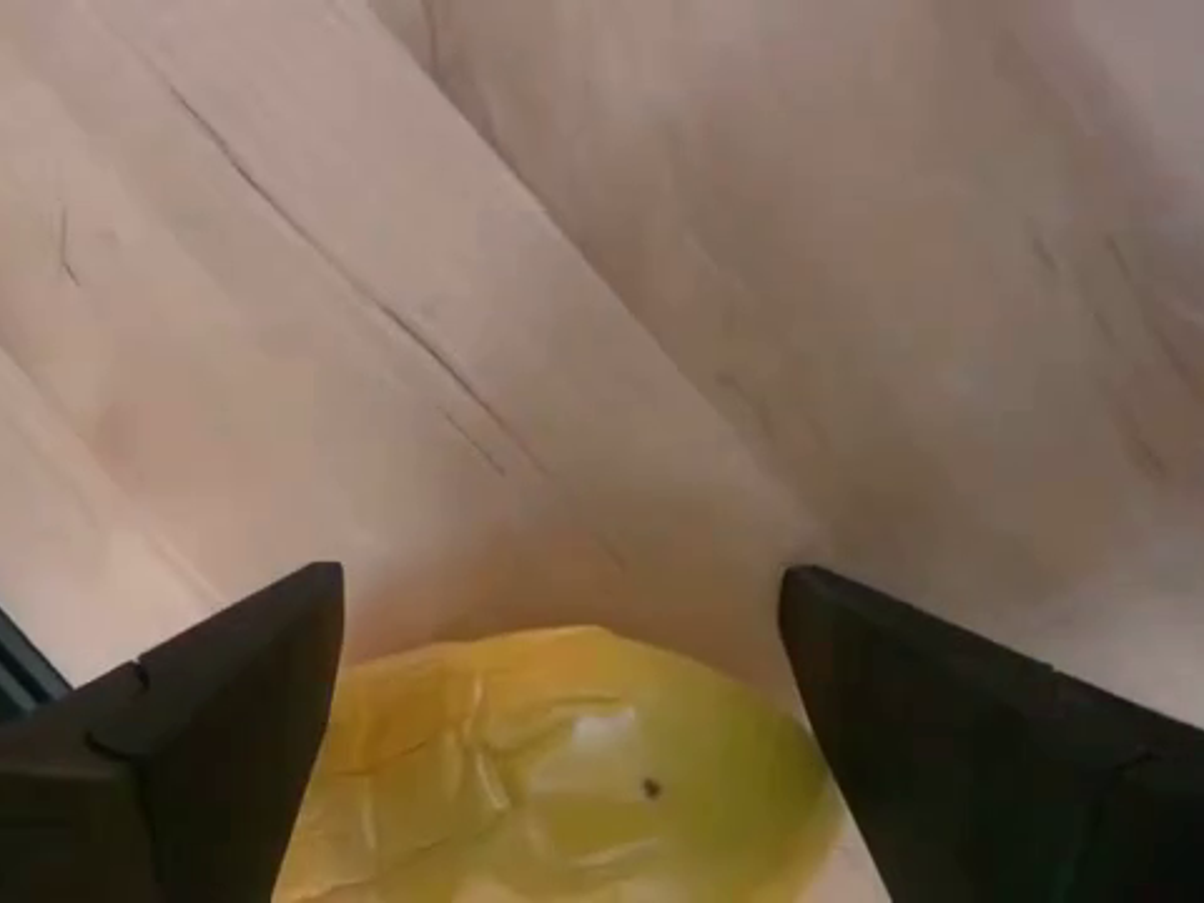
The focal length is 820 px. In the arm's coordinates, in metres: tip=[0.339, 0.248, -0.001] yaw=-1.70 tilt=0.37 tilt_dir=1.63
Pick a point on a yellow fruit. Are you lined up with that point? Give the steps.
Yellow fruit: at (563, 756)
Spot straight below the gripper: (603, 557)
Offset right in the image ≈ 0.002 m
Offset up in the image ≈ -0.015 m
Image right, in the arm's axes = (cos(yaw), sin(yaw)) = (cos(-1.70), sin(-1.70)) = (-0.129, -0.992)
Image up, in the arm's axes = (-sin(yaw), cos(yaw)) = (0.992, -0.129)
Move = offset right × image right + offset up × image up = 0.002 × (-0.129, -0.992) + (-0.015) × (0.992, -0.129) = (-0.015, 0.000) m
Target = tip + move = (0.339, 0.248) + (-0.015, 0.000) = (0.324, 0.248) m
Distance to move = √((-0.015)² + 0.000²) = 0.015 m
Lined up (within 0.02 m)? 0.015 < 0.02, so yes
